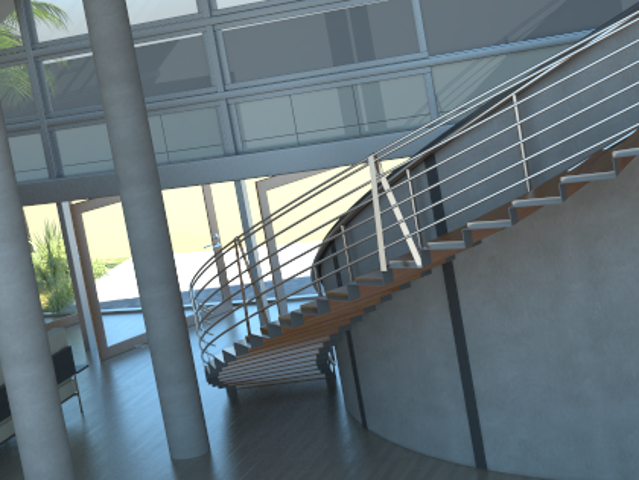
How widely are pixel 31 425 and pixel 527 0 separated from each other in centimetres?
754

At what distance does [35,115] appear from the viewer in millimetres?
16861

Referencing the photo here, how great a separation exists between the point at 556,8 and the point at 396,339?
5.04m

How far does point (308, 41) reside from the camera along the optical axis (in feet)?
50.5

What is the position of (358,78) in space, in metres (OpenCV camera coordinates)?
(0.44, -1.83, 15.29)

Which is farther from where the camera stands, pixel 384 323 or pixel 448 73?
pixel 448 73

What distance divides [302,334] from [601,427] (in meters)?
2.62

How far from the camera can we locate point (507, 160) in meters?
10.0

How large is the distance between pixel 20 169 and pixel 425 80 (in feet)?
18.1

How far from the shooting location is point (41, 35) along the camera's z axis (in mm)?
16576

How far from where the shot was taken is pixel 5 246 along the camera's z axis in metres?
9.83

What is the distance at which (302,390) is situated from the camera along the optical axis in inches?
548

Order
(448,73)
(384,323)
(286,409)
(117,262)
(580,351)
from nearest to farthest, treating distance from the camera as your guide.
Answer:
(580,351), (384,323), (286,409), (448,73), (117,262)

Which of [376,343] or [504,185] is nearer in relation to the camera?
[504,185]

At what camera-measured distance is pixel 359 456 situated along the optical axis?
11.7 m

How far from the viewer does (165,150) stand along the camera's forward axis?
1625 cm

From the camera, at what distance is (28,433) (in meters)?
10.1

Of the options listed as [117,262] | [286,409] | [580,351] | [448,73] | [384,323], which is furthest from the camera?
[117,262]

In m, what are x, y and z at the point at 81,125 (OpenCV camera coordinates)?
(-2.97, -1.42, 16.62)

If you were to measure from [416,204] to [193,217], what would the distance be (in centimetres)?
750

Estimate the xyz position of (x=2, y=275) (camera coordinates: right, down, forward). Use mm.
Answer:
(-2339, 260, 9856)

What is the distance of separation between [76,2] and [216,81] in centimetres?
211

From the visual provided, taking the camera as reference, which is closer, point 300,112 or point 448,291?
point 448,291
